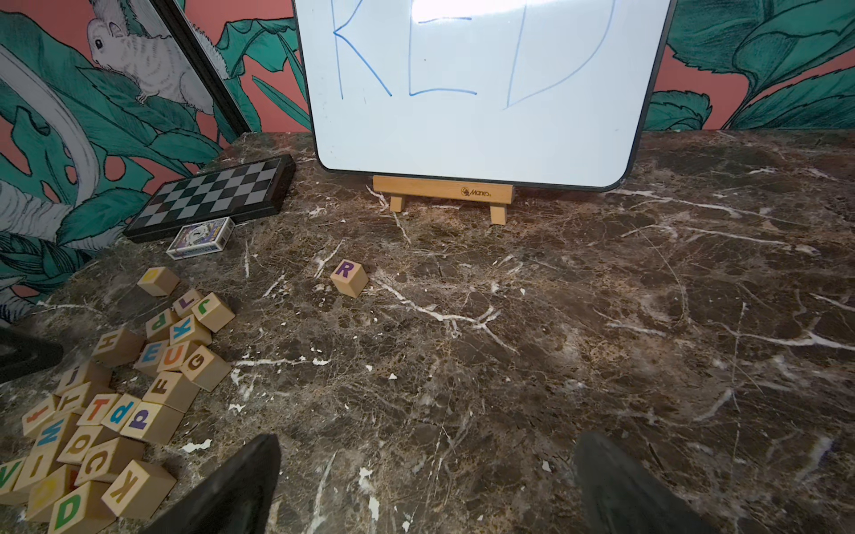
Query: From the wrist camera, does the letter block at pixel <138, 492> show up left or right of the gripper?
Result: Left
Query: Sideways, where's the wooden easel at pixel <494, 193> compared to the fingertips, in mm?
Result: 82 mm to the right
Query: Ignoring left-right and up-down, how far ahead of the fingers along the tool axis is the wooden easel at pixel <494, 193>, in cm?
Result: 29.8 cm
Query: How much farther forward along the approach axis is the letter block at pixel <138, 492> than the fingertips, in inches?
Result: 3.3 in
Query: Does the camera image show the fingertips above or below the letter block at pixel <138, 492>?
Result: Above
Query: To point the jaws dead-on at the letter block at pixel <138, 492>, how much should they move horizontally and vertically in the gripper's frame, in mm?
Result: 240 mm to the left and 175 mm down
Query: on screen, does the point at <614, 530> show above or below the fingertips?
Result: Below
